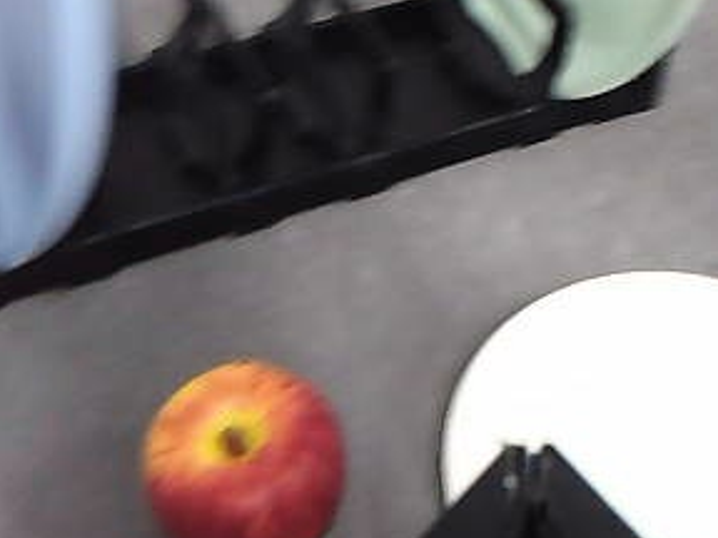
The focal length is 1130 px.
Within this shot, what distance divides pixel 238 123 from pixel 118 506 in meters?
0.201

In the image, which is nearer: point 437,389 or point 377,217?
point 437,389

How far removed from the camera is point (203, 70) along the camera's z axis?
23.46 inches

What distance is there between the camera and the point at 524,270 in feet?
1.779

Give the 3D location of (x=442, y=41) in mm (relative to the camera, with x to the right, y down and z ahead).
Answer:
(46, -127, 628)

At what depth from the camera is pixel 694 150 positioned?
596mm

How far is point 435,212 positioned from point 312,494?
7.65 inches

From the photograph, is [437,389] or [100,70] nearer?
[100,70]

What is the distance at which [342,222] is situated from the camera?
1.838ft

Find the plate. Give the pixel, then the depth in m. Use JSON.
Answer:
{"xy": [711, 476], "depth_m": 0.464}

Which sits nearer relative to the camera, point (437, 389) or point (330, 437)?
point (330, 437)

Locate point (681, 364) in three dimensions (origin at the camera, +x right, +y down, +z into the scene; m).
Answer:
(0.146, 0.044, 0.500)

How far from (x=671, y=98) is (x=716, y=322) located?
0.165 meters

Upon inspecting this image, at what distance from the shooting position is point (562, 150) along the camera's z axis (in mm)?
594

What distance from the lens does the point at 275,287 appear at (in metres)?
0.535

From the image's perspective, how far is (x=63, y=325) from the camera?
522mm

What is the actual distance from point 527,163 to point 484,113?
0.113 feet

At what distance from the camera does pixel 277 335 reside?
0.518 meters
